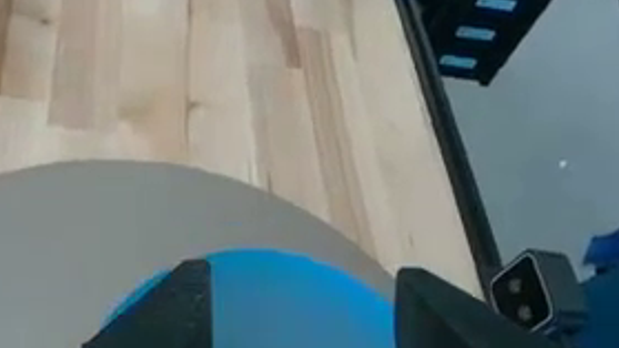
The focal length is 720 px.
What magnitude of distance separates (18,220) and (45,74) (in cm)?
11.6

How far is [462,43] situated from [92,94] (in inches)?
19.21

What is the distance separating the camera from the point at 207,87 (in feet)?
1.619

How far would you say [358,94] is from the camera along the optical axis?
1.769 ft

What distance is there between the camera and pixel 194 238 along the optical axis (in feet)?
1.363

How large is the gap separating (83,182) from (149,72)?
4.22 inches

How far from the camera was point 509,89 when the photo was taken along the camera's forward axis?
195.2 cm

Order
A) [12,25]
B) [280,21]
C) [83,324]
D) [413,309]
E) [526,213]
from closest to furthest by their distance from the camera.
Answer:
[413,309], [83,324], [12,25], [280,21], [526,213]

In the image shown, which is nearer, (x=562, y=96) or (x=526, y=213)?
(x=526, y=213)

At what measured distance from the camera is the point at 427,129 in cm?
53.9

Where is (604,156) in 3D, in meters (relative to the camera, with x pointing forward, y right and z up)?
(1.911, 0.753, 0.046)

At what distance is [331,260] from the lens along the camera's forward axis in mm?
438

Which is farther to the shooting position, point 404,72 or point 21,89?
point 404,72

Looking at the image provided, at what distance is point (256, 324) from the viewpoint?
36.1 cm

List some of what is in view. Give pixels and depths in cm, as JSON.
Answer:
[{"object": "blue bowl", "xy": [287, 344], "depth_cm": 36.9}]

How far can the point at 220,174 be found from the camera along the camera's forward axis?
0.453m

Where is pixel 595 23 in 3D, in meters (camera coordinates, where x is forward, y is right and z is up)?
(2.292, 0.879, 0.467)

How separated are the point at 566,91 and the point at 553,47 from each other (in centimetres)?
17.5
